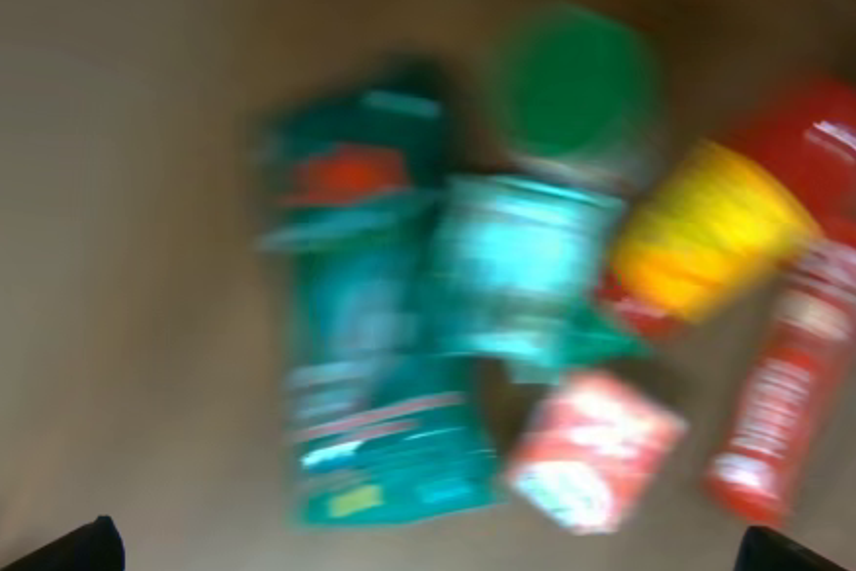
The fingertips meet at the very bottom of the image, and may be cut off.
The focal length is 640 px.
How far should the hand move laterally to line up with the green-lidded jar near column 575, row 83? Centering the tool tip on the green-lidded jar near column 575, row 83 calls for a sideways translation of 71 mm right.
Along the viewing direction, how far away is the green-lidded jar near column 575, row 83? The green-lidded jar near column 575, row 83 appears at a camera distance of 311 mm.
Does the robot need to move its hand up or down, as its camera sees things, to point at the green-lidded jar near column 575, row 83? In my own camera frame, to point at the green-lidded jar near column 575, row 83 I have to go up.
